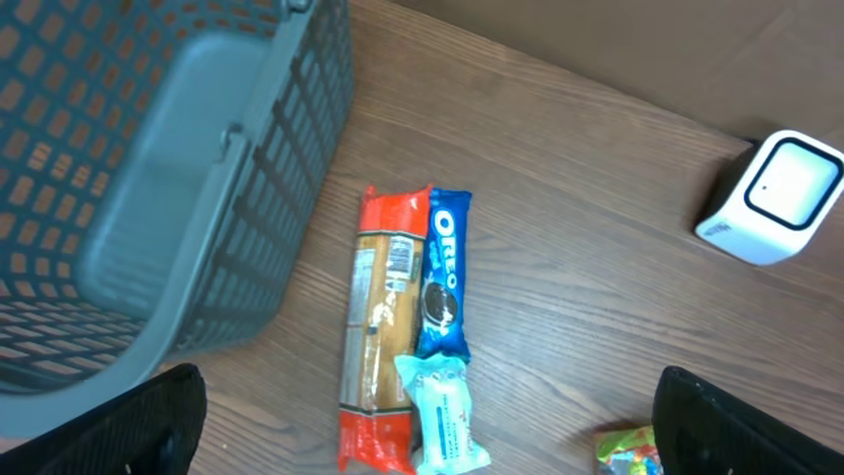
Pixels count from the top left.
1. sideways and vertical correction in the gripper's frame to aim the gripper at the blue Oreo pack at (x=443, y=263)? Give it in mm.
22 right / 156 down
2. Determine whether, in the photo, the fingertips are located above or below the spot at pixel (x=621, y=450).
Above
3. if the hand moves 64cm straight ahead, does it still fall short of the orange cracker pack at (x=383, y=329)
No
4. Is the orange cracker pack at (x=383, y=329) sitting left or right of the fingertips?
left
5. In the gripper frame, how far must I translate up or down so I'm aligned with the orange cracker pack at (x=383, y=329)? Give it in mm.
200 down
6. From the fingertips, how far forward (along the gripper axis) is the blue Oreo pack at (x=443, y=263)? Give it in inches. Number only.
13.1
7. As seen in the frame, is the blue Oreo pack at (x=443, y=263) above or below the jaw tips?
Above
